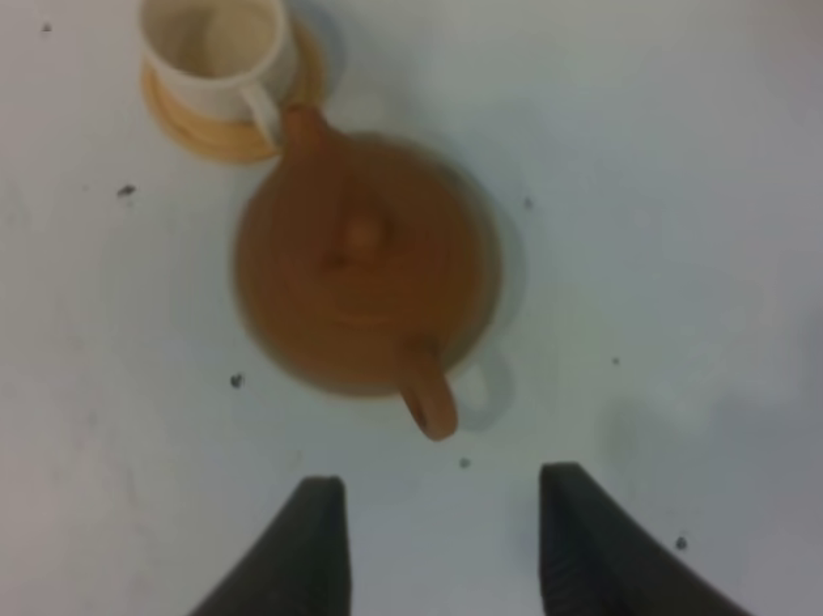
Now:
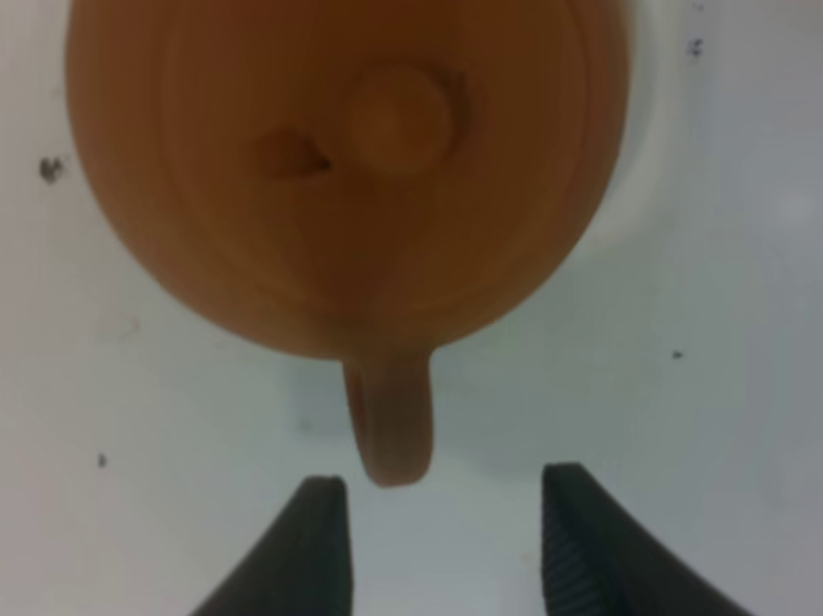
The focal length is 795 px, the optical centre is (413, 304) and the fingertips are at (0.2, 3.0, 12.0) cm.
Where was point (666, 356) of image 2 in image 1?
[610, 360]
